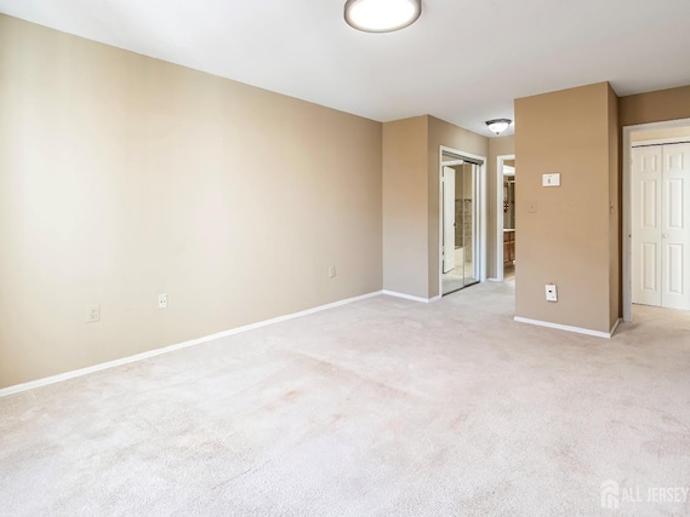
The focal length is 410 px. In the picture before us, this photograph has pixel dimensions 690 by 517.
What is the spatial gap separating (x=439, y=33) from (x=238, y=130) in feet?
6.60

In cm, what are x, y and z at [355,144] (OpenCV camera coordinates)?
(14, -145, 526)

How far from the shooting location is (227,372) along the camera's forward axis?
119 inches

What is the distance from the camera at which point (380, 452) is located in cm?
201

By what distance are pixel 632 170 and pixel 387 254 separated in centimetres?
312

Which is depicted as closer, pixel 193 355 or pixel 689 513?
pixel 689 513

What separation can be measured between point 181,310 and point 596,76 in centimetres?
420

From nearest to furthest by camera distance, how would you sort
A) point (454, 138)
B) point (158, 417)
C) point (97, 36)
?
point (158, 417) < point (97, 36) < point (454, 138)

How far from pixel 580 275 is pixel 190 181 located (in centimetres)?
373

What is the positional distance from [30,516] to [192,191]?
2.56 meters

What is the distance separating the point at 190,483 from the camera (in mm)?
1779

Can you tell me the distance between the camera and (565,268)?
4.09 metres

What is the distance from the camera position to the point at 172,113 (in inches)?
135

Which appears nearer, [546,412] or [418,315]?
[546,412]

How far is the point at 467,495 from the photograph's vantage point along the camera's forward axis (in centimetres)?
170

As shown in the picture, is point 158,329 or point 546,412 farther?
point 158,329

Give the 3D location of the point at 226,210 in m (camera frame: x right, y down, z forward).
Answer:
(-1.12, -0.45, 3.86)

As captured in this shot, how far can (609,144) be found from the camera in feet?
12.6

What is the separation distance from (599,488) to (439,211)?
13.4 ft

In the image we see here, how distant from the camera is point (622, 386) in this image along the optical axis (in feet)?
9.02

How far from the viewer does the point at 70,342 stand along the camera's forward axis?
2.95m

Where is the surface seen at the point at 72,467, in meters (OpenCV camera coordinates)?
(-1.26, 0.97, 1.89)

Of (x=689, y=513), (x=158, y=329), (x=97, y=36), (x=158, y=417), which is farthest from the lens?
(x=158, y=329)
